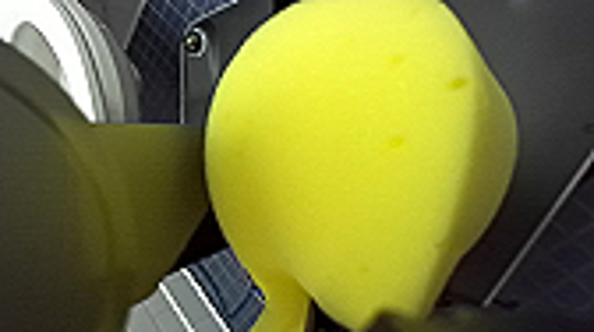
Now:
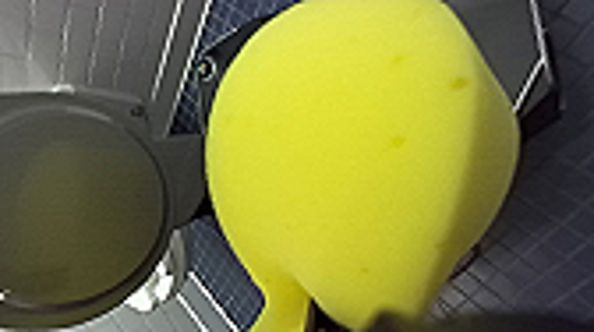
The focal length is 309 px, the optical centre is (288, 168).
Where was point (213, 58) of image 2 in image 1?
[204, 29]
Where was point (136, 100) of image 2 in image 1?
hidden
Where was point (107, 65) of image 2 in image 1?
hidden
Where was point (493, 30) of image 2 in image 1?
[589, 38]
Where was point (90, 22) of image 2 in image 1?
out of view
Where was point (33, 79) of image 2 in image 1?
out of view
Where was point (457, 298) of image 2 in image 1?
out of view
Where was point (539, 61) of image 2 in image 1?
out of view
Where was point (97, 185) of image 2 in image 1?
out of view
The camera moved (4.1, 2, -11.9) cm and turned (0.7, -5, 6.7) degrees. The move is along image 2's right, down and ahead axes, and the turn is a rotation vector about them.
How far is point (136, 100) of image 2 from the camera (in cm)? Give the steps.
Same point in image 1: hidden, so can't triangulate
Depth ≈ 103.4 cm
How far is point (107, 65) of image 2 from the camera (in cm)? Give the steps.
Same point in image 1: hidden, so can't triangulate
Depth ≈ 93.4 cm
